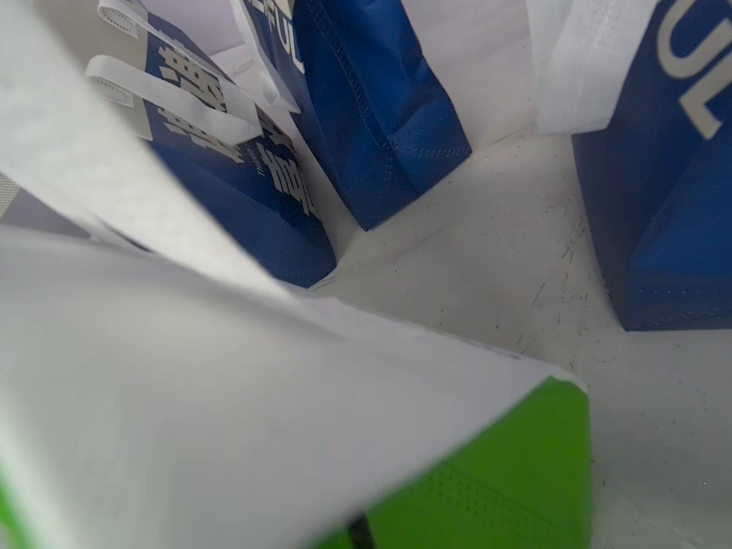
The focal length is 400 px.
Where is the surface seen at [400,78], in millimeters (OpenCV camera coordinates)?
(22, -124, 265)

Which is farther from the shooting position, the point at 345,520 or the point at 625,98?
the point at 625,98

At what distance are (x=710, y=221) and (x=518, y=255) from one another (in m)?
0.145

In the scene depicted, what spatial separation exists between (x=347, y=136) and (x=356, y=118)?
0.014 m

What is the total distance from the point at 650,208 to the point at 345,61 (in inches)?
7.29

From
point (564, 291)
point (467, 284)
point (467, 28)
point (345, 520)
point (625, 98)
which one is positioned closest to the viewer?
point (345, 520)

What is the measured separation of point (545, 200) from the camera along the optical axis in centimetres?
31.4

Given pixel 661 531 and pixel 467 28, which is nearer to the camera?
pixel 661 531

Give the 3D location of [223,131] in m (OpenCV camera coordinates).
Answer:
(-0.104, -0.096, 0.272)

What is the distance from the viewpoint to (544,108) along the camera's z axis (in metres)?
0.173

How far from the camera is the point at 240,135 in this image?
11.15 inches

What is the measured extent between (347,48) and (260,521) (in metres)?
0.253

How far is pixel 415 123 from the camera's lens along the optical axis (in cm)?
30.2

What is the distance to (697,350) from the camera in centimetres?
24.9

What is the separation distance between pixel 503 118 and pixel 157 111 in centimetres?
28.0

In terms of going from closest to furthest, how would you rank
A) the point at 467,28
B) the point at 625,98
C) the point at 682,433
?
the point at 625,98 → the point at 682,433 → the point at 467,28

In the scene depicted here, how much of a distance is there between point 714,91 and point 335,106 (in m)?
0.191

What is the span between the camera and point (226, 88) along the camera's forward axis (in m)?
0.333

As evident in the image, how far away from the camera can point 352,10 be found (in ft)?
0.747

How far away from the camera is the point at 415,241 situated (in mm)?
341

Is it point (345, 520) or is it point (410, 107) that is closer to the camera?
point (345, 520)

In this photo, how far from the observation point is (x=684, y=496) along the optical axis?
0.229 meters

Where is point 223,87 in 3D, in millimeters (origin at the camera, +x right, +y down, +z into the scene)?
(-129, -157, 333)
